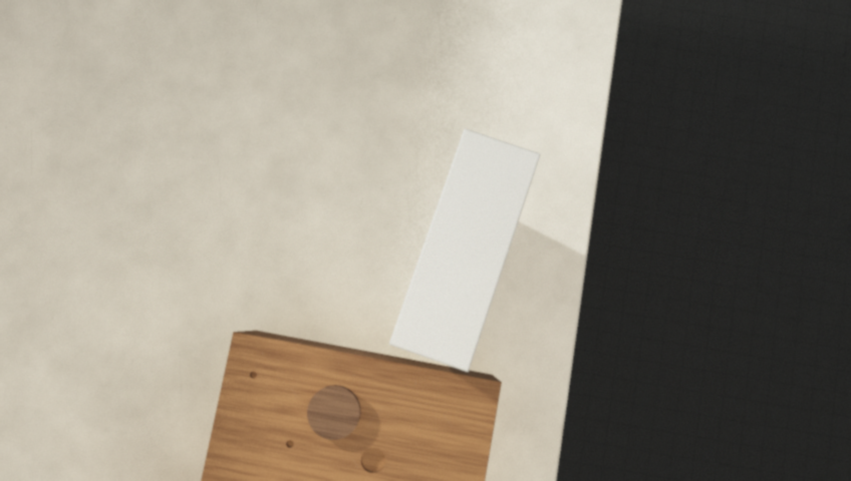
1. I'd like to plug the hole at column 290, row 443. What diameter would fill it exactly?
0.6 centimeters
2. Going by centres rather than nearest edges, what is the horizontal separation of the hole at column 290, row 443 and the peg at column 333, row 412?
4.2 centimeters
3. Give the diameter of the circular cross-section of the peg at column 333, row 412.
4.0 centimeters
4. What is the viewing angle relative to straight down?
7 degrees
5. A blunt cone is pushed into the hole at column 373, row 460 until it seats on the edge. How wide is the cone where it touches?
1.9 centimeters
